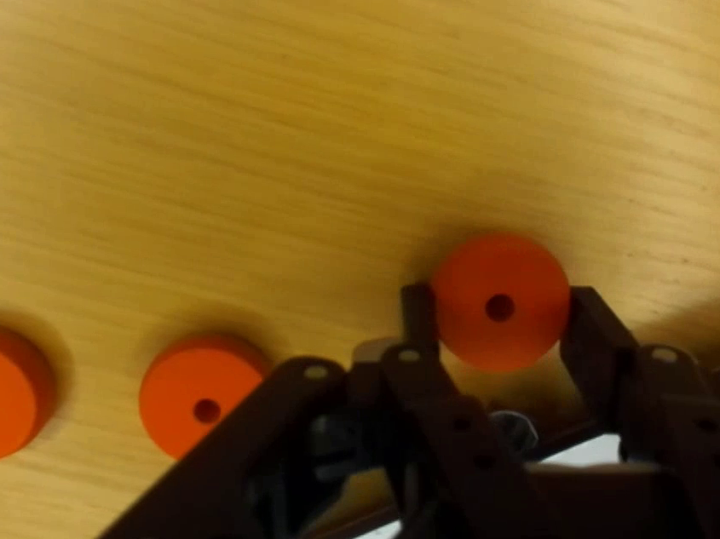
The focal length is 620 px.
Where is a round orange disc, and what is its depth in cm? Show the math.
Position in the image: (204, 375)
Endpoints: (147, 429), (238, 341)
Size in pixels = √((238 - 147)² + (429 - 341)²) = 127 px
Physical size ≈ 3.3 cm
Depth = focal length × physical size / size in pixels = 620 × 3.3 / 127 = 16.1 cm
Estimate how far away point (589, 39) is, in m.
0.160
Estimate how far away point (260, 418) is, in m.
0.105
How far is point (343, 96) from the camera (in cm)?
15.9
